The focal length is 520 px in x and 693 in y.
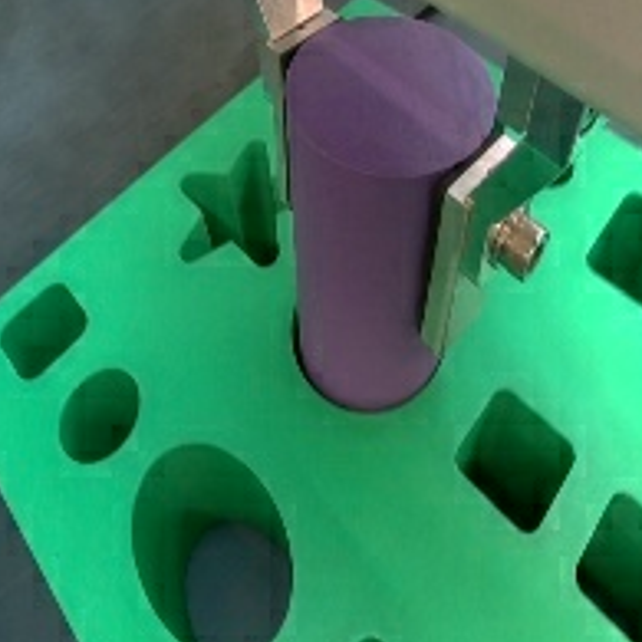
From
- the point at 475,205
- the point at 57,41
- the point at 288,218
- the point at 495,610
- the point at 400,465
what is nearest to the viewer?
the point at 475,205

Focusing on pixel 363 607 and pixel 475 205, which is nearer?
pixel 475 205

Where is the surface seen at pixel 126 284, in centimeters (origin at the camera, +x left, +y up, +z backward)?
(7.1, 1.0, -19.1)

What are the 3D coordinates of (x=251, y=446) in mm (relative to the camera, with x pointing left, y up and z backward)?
(21, -29, -156)

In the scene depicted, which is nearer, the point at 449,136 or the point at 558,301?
the point at 449,136

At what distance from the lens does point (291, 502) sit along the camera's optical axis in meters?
0.147

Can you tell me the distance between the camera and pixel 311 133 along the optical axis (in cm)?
11.3

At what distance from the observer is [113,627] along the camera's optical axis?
13.5 centimetres

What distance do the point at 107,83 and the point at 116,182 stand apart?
3.6 centimetres

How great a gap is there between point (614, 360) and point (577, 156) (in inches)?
2.86

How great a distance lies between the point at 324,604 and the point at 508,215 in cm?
8.6

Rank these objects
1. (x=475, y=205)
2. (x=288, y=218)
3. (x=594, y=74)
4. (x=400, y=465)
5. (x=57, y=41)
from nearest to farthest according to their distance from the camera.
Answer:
(x=594, y=74) → (x=475, y=205) → (x=400, y=465) → (x=288, y=218) → (x=57, y=41)

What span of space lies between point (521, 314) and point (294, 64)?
96mm

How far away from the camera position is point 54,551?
0.481 feet

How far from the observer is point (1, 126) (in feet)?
0.794

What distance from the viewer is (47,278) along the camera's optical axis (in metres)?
0.196

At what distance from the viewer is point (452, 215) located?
0.106 meters

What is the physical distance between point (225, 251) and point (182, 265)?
0.016m

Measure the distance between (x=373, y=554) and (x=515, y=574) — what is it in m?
0.037

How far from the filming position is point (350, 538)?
0.140 meters

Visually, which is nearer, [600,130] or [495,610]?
[495,610]

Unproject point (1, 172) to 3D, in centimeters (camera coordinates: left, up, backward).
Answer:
(14.7, 5.1, -24.2)

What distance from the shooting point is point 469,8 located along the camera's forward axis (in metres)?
0.070
